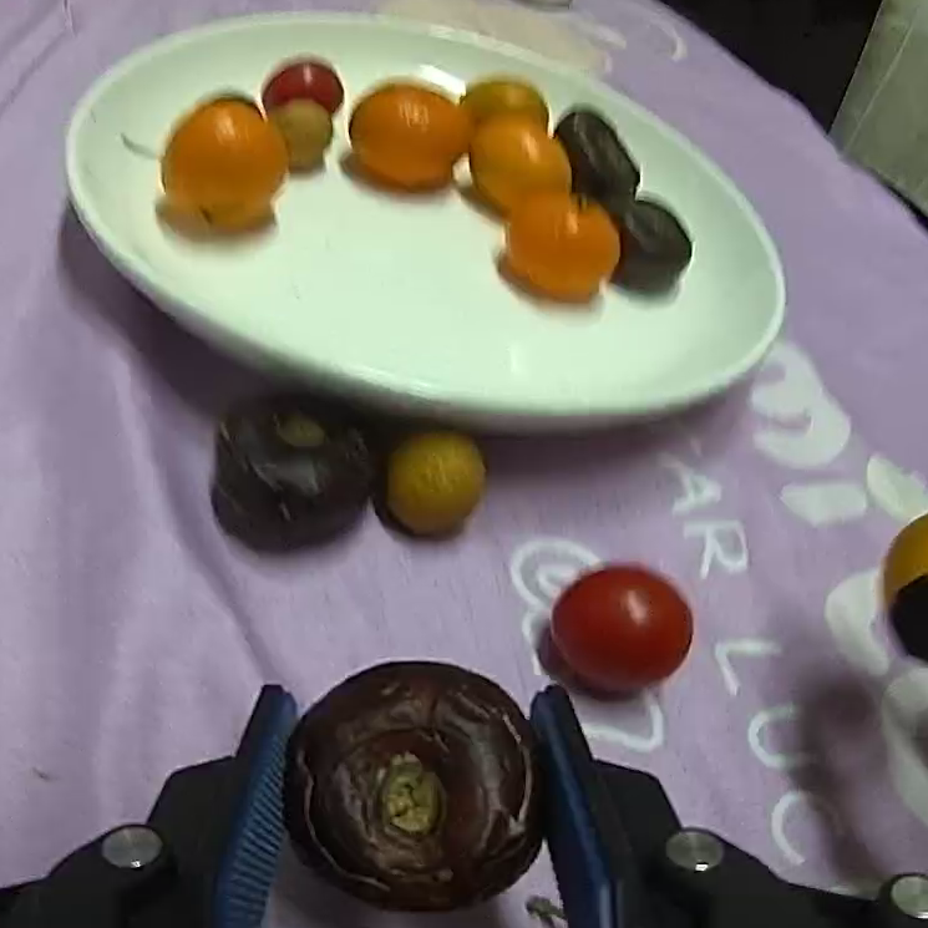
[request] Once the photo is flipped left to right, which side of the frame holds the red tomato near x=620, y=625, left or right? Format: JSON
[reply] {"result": "left"}
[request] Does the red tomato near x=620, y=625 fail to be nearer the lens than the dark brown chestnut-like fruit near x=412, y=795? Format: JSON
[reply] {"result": "yes"}
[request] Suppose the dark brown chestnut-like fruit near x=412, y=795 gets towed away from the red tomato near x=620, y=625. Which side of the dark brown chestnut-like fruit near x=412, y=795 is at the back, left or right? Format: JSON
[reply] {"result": "right"}
